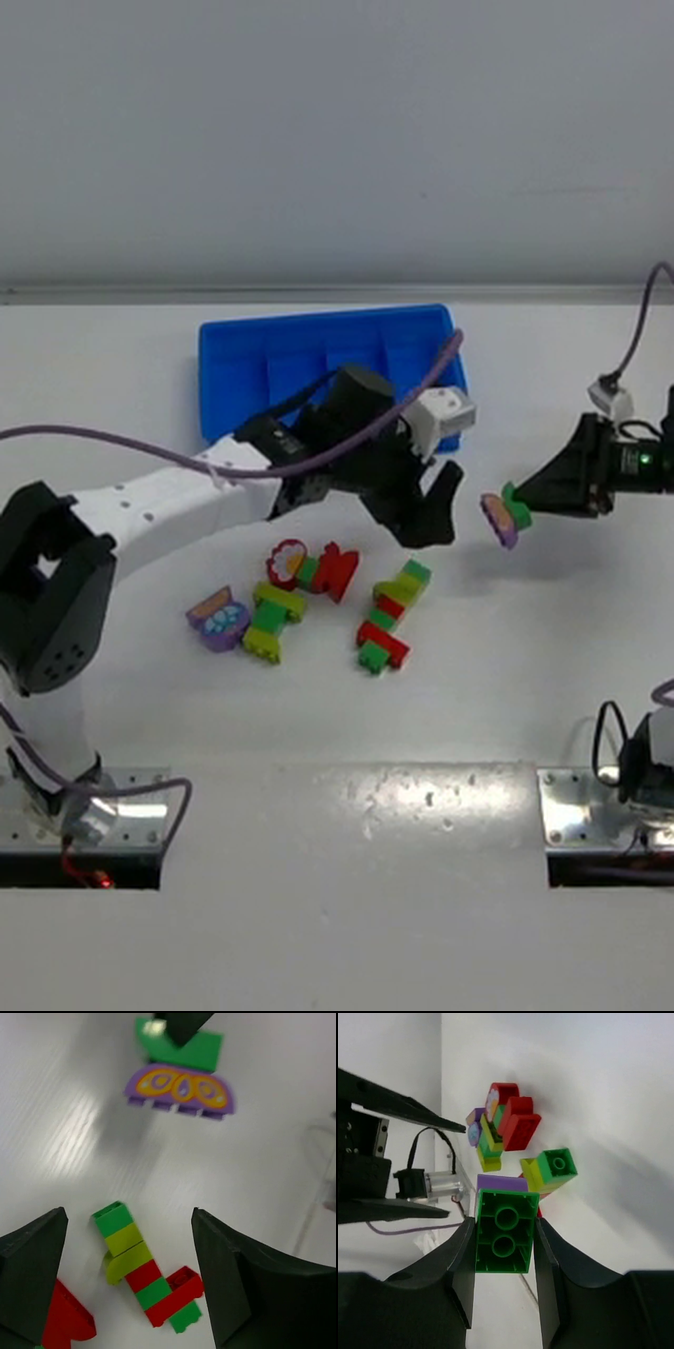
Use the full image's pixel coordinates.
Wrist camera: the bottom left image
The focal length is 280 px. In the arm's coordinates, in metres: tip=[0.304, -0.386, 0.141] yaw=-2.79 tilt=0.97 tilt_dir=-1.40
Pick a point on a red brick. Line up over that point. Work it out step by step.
Red brick: at (64, 1321)
Where the gripper would land: (103, 1210)
Error right in the image ≈ -0.033 m
Error up in the image ≈ -0.095 m
Image right, in the arm's axes = (cos(yaw), sin(yaw)) = (cos(-2.79), sin(-2.79)) = (-0.939, -0.344)
Image up, in the arm's axes = (-sin(yaw), cos(yaw)) = (0.344, -0.939)
Move = error right × image right + error up × image up = -0.033 × (-0.939, -0.344) + (-0.095) × (0.344, -0.939) = (-0.002, 0.101) m
Goal = tip + move = (0.304, -0.386) + (-0.002, 0.101) = (0.302, -0.285) m
Distance to move = √((-0.002)² + 0.101²) = 0.101 m
Lined up before the move (within 0.02 m)? 0.101 ≥ 0.02, so no
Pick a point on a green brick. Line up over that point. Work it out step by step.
Green brick: at (184, 1049)
Where the gripper would land: (103, 1210)
Error right in the image ≈ 0.025 m
Error up in the image ≈ 0.086 m
Image right, in the arm's axes = (cos(yaw), sin(yaw)) = (cos(-2.79), sin(-2.79)) = (-0.939, -0.344)
Image up, in the arm's axes = (-sin(yaw), cos(yaw)) = (0.344, -0.939)
Move = error right × image right + error up × image up = 0.025 × (-0.939, -0.344) + 0.086 × (0.344, -0.939) = (0.006, -0.089) m
Goal = tip + move = (0.304, -0.386) + (0.006, -0.089) = (0.310, -0.475) m
Distance to move = √(0.006² + (-0.089)²) = 0.089 m
Lined up before the move (within 0.02 m)? 0.089 ≥ 0.02, so no
